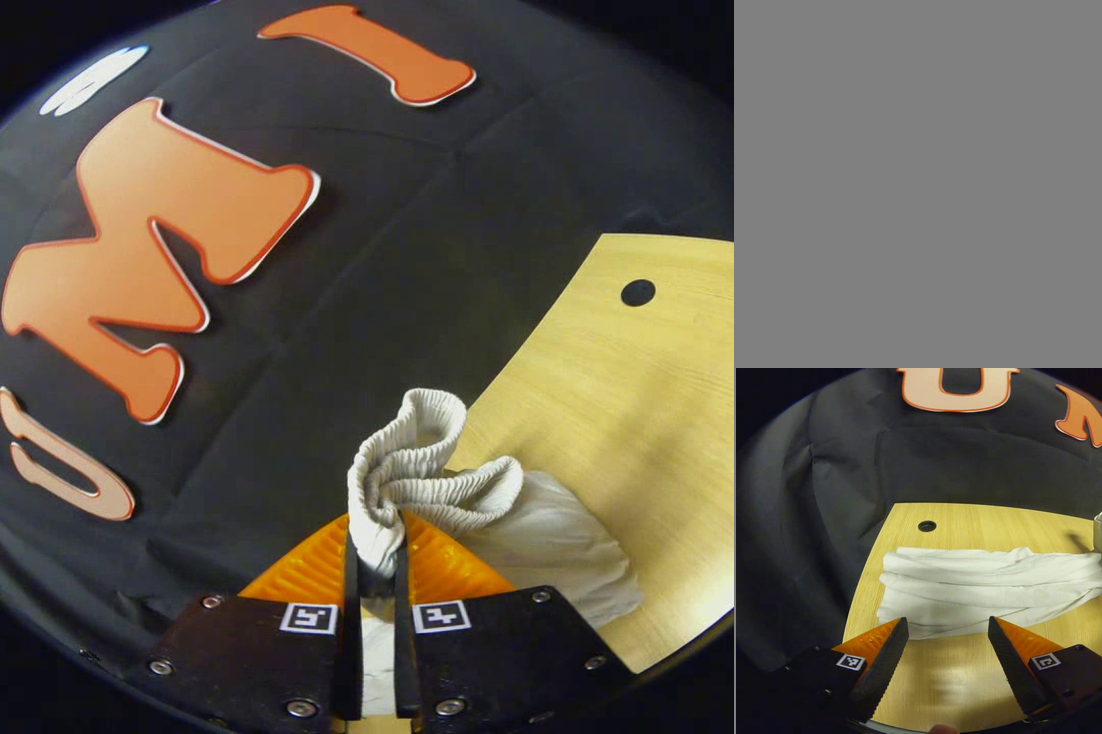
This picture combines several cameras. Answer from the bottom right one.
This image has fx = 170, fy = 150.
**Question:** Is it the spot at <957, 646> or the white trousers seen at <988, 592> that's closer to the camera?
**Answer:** the spot at <957, 646>

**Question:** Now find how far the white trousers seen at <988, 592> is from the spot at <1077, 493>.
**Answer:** 57.2 cm

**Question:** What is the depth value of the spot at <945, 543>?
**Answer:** 42.7 cm

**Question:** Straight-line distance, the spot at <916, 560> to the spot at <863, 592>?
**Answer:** 14.8 cm

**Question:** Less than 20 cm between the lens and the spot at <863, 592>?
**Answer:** no

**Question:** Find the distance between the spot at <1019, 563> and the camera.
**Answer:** 32.9 cm

